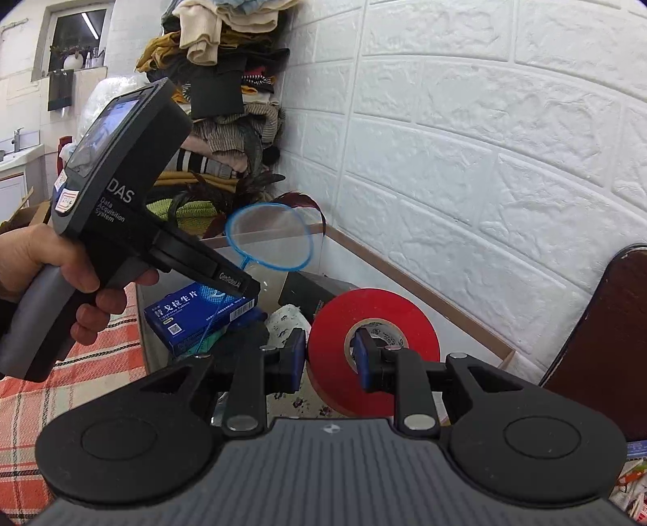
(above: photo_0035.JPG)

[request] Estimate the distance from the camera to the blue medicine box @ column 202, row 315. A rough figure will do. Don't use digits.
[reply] Twenty-six centimetres.
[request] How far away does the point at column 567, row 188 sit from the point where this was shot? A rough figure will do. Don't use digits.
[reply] Seventeen centimetres.
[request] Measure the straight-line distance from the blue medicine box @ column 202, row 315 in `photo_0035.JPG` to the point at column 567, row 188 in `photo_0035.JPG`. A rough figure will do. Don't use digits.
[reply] Thirty-three centimetres.
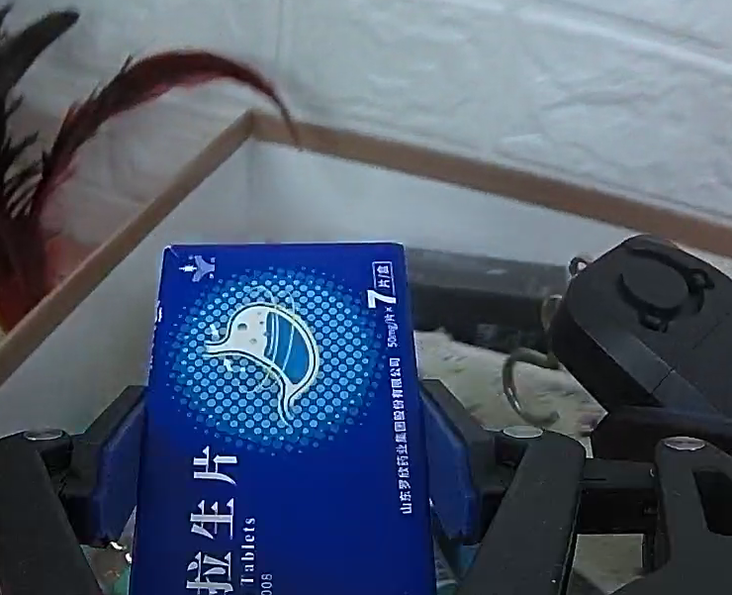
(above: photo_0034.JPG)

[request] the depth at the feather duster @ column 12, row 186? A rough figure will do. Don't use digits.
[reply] Thirty-two centimetres.
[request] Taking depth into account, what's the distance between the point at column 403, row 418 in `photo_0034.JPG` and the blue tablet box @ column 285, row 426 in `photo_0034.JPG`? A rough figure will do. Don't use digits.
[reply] Two centimetres.
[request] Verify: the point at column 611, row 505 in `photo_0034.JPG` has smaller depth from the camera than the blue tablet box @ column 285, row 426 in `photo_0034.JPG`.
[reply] Yes.
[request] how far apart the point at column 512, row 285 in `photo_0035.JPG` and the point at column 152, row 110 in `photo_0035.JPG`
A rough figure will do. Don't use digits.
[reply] Twenty-seven centimetres.
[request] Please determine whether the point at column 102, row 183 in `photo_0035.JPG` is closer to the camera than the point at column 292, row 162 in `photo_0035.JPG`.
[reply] Yes.
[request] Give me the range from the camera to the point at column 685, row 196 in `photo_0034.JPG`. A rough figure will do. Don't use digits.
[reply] Thirty-two centimetres.
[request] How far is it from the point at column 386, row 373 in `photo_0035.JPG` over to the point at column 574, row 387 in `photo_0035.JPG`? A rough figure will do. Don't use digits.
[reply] Nineteen centimetres.
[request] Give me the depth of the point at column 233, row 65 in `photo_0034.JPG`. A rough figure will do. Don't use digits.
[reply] Thirty-one centimetres.
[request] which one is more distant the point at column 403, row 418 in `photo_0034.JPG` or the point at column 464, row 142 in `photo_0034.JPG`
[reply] The point at column 464, row 142 in `photo_0034.JPG`.
